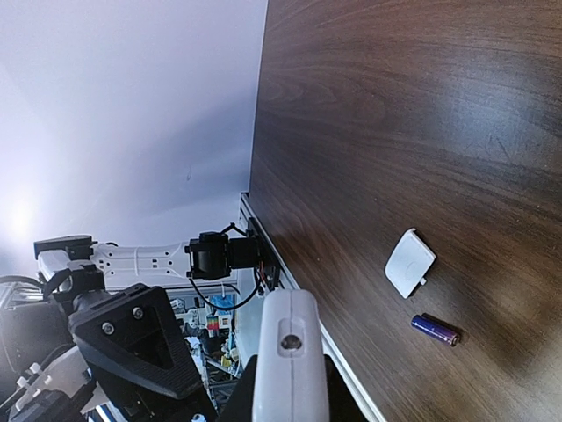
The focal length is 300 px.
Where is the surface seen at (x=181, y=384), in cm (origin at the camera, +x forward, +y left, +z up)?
(11.3, 4.7, -7.9)

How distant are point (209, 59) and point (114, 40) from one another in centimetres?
22.5

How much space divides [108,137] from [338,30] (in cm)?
55.2

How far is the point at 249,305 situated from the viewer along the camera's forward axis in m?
0.74

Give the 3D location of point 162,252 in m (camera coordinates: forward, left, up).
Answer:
(0.508, 0.223, -0.079)

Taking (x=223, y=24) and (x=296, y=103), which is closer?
(x=296, y=103)

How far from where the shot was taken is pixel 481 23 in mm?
136

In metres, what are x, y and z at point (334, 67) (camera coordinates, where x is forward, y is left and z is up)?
(0.314, -0.056, 0.164)

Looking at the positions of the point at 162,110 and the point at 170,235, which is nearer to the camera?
the point at 162,110

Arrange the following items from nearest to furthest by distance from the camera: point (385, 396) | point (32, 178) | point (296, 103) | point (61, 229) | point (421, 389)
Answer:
point (421, 389) < point (385, 396) < point (296, 103) < point (32, 178) < point (61, 229)

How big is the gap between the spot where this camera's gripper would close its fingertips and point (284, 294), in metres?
0.03

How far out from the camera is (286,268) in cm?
48.4

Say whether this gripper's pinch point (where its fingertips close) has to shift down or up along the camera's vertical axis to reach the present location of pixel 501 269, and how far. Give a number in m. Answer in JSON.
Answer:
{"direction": "up", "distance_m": 0.019}

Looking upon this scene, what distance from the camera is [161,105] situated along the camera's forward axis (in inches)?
23.54

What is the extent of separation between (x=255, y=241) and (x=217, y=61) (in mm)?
402

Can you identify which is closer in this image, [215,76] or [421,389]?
[421,389]

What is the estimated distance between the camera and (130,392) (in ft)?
0.50

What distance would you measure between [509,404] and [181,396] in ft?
0.63

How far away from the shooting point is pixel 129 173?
0.64 metres

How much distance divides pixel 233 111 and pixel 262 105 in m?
0.10

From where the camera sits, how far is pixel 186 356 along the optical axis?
0.13m

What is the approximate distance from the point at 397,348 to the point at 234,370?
77.04 inches

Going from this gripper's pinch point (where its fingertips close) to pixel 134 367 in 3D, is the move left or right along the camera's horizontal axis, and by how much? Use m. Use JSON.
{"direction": "left", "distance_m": 0.074}

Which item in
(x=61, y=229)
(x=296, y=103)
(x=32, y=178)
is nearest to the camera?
(x=296, y=103)

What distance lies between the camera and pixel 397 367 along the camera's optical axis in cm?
22.9

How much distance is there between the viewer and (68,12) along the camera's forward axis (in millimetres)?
439

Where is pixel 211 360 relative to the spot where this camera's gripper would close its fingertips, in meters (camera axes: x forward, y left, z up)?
(3.186, 0.915, -1.812)
